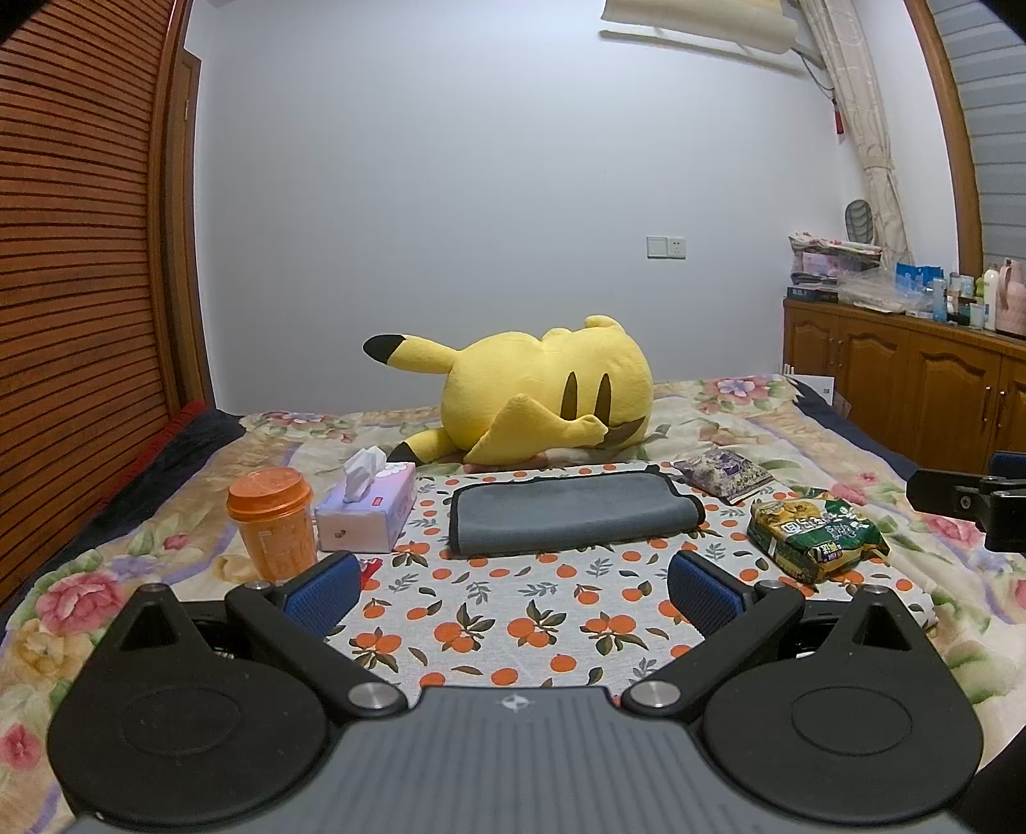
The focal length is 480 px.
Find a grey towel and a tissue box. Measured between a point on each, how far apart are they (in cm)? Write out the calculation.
Grey towel: pixel (570, 513), depth ≈ 57.7 cm
Tissue box: pixel (369, 509), depth ≈ 52.1 cm
Offset in the image plane ≈ 23.3 cm
Depth offset = 57.7 − 52.1 = 5.6 cm
Straight-line distance = √(offset in the image plane² + depth offset²) = √(23.3² + 5.6²) = 24.0 cm
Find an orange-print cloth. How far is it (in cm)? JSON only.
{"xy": [513, 616], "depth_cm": 42.1}
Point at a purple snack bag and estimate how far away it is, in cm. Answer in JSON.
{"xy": [724, 475], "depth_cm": 63.4}
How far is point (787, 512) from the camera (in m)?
0.486
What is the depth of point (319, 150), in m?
1.554
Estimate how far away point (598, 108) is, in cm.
158.7
